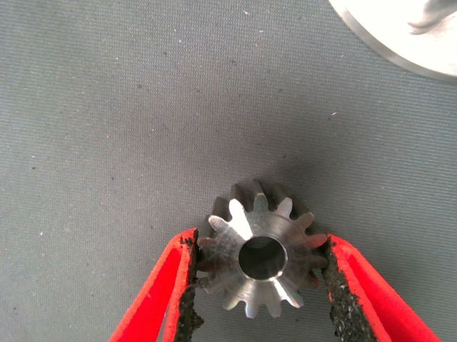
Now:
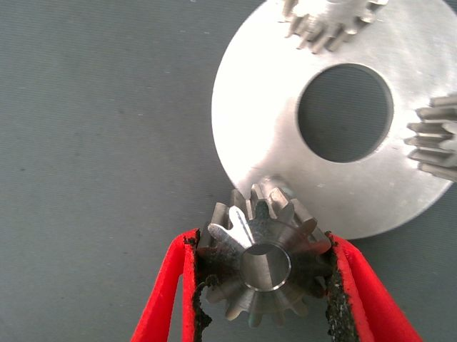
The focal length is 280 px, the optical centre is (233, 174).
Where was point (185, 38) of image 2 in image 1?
out of view
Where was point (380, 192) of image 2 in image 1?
out of view
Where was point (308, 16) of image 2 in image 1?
out of view
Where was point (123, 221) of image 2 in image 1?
[154, 28]
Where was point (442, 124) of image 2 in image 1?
out of view
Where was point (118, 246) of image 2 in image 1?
[144, 71]
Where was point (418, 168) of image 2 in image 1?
out of view
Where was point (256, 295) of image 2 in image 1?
moved
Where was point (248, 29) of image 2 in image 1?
out of view
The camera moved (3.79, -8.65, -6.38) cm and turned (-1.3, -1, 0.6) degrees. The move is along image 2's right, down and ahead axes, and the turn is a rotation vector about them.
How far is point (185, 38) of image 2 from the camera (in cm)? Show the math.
Match in image 1: out of view, so can't triangulate
Estimated depth ≈ 15.0 cm
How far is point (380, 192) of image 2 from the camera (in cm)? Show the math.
Match in image 1: out of view, so can't triangulate
Estimated depth ≈ 15.7 cm
